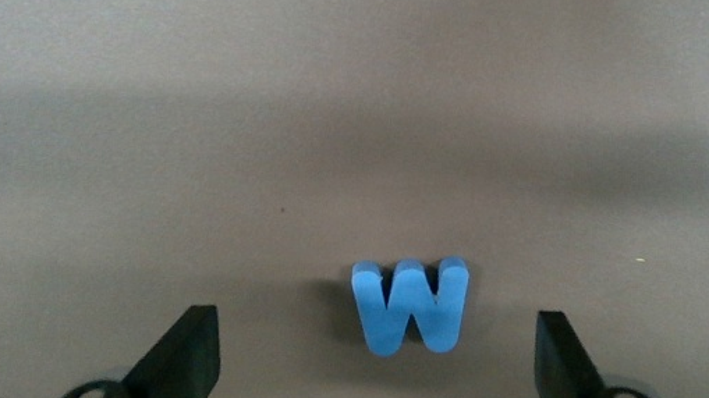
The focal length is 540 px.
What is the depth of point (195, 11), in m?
0.164
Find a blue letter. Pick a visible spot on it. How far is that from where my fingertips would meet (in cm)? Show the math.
Where the fingertips would meet: pixel (378, 336), depth ≈ 16.4 cm
Blue letter: pixel (438, 311), depth ≈ 17.9 cm
Forward = object depth − fingertip depth = 17.9 − 16.4 = 1.5 cm
Right of the fingertips ≈ 1.9 cm
Down from the fingertips ≈ -0.3 cm
Straight-line distance = √(forward² + right² + down²) = √(1.5² + 1.9² + (-0.3)²) = 2.4 cm
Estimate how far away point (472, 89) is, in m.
0.173
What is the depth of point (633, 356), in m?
0.194
